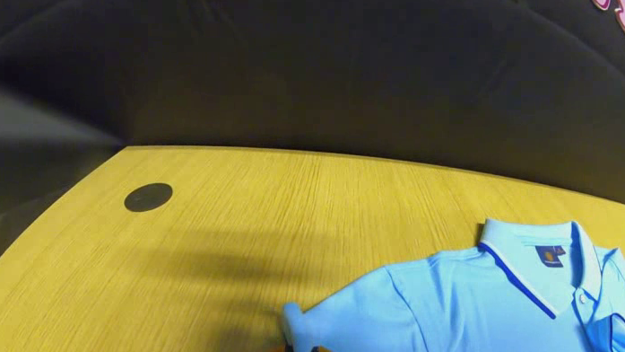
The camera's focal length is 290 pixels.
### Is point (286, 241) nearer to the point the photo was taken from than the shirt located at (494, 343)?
no

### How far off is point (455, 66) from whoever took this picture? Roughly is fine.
24 cm

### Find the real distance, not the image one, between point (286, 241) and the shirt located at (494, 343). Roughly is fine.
18 cm

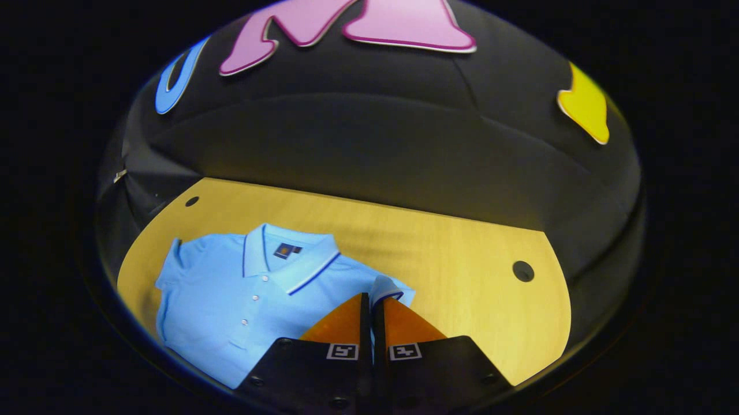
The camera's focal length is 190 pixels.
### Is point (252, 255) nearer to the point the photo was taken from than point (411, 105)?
no

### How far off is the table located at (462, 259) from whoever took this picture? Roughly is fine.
25 cm

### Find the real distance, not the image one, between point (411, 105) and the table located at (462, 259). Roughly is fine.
26 cm

